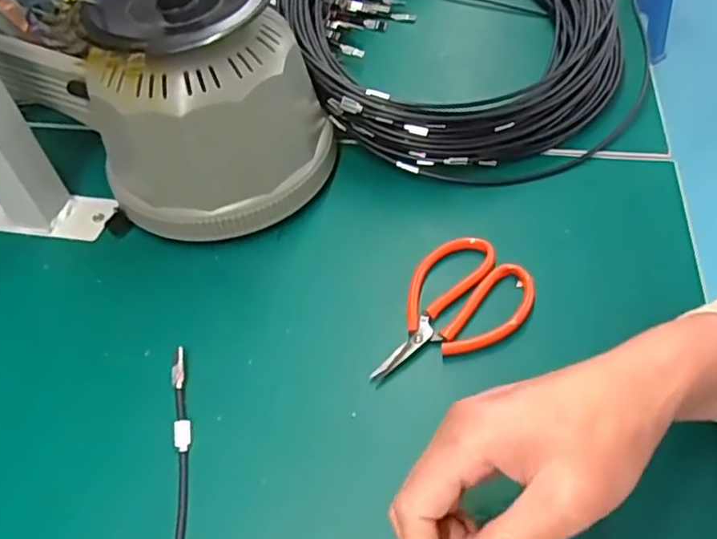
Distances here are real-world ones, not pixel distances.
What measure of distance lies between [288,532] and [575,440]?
16.3 cm

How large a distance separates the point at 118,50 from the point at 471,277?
0.247m

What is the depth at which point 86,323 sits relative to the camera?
16.83 inches

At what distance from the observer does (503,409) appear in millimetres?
248

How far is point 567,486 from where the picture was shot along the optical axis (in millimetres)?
239

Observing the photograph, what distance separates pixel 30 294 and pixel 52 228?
0.053 meters

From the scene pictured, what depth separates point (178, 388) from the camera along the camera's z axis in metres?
0.383

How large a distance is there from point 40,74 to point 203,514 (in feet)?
1.024

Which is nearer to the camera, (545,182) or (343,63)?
(545,182)

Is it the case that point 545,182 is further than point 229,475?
Yes

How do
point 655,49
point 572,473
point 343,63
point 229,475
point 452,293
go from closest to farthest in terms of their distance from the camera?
point 572,473, point 229,475, point 452,293, point 343,63, point 655,49

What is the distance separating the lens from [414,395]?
1.220 ft

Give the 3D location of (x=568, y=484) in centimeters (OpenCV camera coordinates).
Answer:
(7.8, 7.9, 23.9)

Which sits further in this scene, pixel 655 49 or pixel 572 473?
pixel 655 49

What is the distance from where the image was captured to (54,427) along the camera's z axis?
0.387 metres

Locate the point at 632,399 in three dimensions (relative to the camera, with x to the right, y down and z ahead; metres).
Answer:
(0.108, 0.051, 0.249)

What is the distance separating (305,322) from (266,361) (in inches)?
1.30

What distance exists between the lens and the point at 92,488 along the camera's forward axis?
0.361 meters

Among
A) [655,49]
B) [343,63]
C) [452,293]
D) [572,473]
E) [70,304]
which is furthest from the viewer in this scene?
[655,49]

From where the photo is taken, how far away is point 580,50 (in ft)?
1.543

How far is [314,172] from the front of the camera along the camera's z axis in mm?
459

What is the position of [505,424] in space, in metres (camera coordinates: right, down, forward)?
(0.056, 0.058, 0.245)

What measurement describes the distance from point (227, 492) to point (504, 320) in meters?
0.181
